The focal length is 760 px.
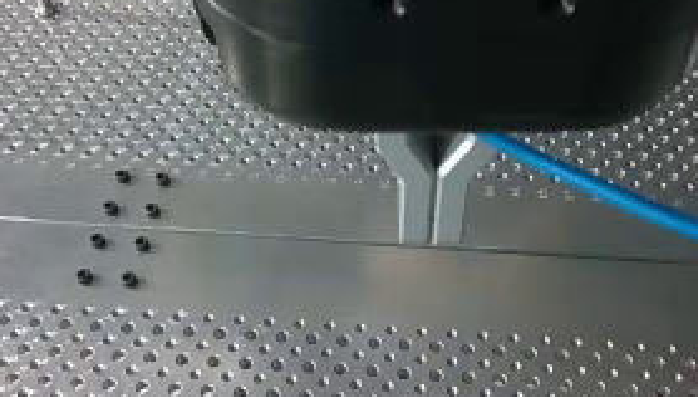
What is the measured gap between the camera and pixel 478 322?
0.501 m

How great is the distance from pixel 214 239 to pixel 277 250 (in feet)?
0.150

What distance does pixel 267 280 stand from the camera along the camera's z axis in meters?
0.523

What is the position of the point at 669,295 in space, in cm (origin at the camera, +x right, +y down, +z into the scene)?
(21.8, 6.6, 51.4)

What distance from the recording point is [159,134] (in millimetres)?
612

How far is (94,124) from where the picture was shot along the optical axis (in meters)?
0.619

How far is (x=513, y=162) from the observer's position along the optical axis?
1.944 feet

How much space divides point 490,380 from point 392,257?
110 mm

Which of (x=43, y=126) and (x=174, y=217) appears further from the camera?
(x=43, y=126)

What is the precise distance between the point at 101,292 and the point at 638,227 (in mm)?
380

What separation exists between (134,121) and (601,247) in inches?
14.75

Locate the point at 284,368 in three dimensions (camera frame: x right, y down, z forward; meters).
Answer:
(-0.040, 0.106, 0.482)

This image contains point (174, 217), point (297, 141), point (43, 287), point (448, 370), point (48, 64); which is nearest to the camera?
point (448, 370)

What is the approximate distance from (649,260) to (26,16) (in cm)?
57.6

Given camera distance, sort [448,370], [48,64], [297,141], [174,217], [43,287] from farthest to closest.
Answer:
[48,64] > [297,141] > [174,217] > [43,287] > [448,370]

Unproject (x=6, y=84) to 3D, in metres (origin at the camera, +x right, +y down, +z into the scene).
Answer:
(-0.287, -0.096, 0.650)

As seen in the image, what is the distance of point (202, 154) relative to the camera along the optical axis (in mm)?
598

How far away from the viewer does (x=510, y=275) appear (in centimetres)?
52.5

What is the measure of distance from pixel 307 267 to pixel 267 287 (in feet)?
0.102

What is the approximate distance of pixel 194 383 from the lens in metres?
0.476

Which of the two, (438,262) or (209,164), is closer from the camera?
(438,262)

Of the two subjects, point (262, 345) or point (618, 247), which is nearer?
point (262, 345)

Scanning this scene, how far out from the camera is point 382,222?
555 mm
